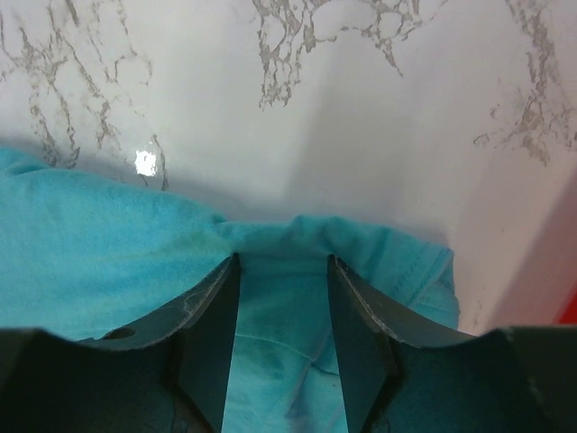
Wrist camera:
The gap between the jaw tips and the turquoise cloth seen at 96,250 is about 8cm.
